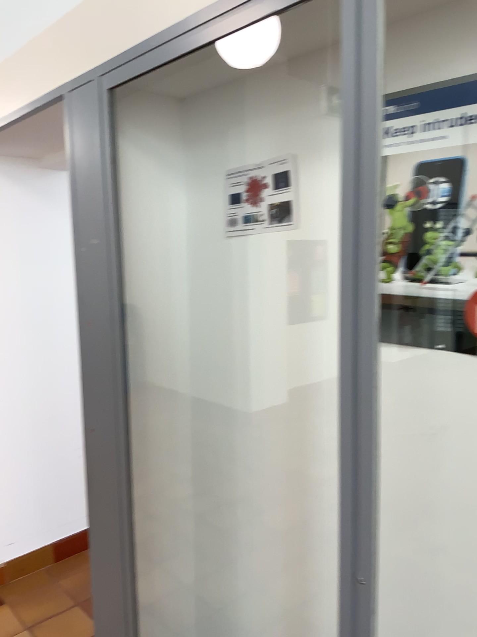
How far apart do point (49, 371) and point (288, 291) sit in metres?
1.74

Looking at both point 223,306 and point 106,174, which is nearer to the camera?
point 106,174

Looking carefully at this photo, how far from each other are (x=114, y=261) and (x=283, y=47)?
765mm

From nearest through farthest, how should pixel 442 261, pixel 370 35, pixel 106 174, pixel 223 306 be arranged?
1. pixel 370 35
2. pixel 442 261
3. pixel 106 174
4. pixel 223 306

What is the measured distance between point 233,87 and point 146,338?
0.85 metres

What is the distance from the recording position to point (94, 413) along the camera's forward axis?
1.70 meters

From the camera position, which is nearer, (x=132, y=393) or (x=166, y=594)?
(x=132, y=393)

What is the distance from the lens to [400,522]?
1351 millimetres

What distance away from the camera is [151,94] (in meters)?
1.70

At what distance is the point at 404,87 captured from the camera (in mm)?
1239

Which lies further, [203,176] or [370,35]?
[203,176]

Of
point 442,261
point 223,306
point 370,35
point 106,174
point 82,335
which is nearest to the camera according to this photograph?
point 370,35

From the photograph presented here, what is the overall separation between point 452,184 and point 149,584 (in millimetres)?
1536

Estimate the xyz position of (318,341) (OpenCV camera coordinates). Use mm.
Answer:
(228, 83, 1500)

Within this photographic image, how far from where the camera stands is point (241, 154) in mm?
1666

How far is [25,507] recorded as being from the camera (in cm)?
276

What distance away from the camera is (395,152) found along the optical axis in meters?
1.26

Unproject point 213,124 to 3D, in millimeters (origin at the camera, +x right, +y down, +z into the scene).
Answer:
(-78, -616, 1743)

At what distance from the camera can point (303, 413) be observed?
1.58m

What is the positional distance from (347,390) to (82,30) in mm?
1338

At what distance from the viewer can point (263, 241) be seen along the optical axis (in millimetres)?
1628

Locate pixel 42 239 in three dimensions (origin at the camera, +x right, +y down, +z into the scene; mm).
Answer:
(-1005, -373, 2723)

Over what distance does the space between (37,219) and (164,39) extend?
167 cm
